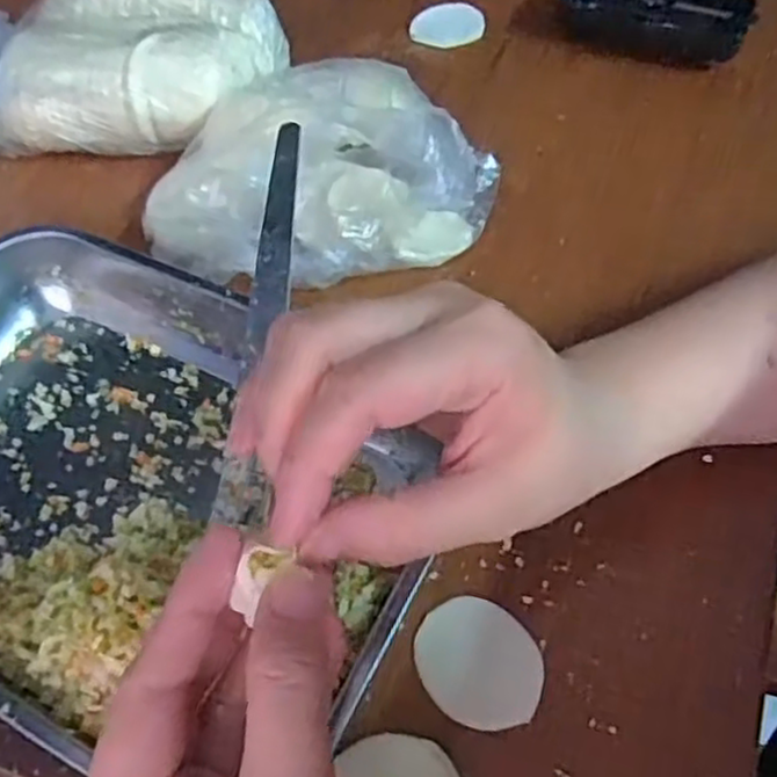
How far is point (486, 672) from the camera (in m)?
0.306
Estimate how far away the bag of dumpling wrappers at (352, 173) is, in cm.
42.6
